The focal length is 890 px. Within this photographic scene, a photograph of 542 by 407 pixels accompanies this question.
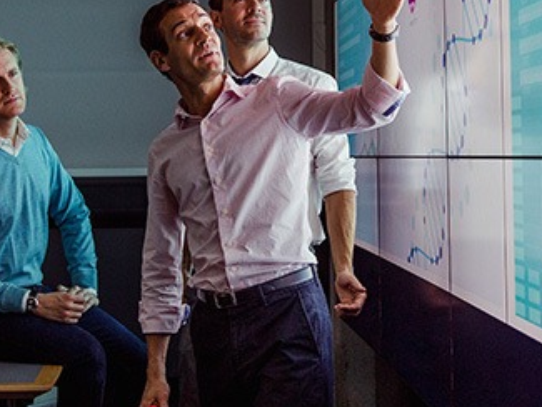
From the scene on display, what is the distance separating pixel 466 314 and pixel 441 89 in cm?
60

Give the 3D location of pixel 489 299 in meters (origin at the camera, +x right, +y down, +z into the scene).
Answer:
(0.50, 0.22, 2.07)

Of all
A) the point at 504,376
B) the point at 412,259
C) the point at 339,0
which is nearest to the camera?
the point at 504,376

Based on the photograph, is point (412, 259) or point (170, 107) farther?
point (170, 107)

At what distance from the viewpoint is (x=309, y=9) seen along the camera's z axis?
4372 millimetres

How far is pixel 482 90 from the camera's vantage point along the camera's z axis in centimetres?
206

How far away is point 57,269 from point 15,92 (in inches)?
53.2

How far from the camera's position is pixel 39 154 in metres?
3.18

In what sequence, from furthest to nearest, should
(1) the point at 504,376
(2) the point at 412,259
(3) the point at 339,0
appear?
(3) the point at 339,0, (2) the point at 412,259, (1) the point at 504,376

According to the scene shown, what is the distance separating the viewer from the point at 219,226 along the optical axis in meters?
2.01

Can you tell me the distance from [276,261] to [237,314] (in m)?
0.14

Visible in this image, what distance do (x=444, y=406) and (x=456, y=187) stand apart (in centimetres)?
60

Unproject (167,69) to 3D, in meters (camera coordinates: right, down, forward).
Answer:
(-0.26, -0.33, 2.19)

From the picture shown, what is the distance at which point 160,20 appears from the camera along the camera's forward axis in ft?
7.04

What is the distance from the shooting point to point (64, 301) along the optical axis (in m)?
2.92

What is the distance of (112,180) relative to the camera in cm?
429

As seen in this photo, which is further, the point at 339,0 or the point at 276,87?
the point at 339,0

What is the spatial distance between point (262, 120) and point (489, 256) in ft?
1.97

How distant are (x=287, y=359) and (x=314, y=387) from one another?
3.3 inches

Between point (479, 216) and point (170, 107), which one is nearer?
point (479, 216)

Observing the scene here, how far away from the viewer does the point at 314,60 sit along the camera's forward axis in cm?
435

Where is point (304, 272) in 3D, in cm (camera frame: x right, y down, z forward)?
(7, 15, 201)

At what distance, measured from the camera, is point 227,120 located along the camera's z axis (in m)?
2.05
